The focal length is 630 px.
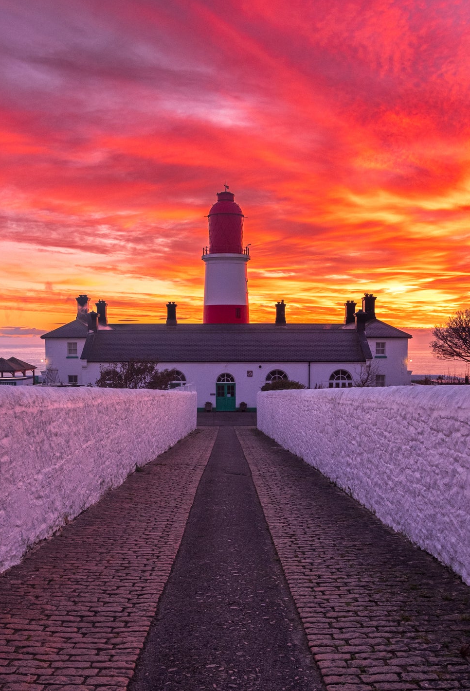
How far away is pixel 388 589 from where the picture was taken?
538 centimetres

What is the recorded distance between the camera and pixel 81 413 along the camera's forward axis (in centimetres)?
847

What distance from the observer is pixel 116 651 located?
13.5 ft

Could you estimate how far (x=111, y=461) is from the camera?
10.3 m

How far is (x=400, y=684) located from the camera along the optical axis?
3658 mm

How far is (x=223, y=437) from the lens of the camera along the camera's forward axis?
23.9m

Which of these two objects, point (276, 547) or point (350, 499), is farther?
point (350, 499)

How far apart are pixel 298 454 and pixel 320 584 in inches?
421

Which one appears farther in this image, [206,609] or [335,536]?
[335,536]

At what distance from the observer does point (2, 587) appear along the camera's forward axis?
5.30 metres

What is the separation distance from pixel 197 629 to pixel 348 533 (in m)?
3.32

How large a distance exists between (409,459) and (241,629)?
321 cm

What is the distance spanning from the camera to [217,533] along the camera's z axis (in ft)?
25.1

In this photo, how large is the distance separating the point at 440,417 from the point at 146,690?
12.7 ft

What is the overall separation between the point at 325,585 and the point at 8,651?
9.01 ft

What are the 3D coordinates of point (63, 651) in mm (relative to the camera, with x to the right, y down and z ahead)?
(-1156, 2055, 4083)

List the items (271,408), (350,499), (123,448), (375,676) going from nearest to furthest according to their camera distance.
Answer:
(375,676), (350,499), (123,448), (271,408)

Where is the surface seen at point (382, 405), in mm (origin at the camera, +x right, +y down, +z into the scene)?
(1920, 790, 8214)

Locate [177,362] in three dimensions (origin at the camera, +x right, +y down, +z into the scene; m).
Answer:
(-4.34, 1.34, 47.35)

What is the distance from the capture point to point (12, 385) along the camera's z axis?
6.38 metres

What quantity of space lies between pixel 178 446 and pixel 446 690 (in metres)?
16.5

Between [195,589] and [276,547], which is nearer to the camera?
[195,589]

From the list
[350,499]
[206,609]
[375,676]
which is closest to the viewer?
[375,676]
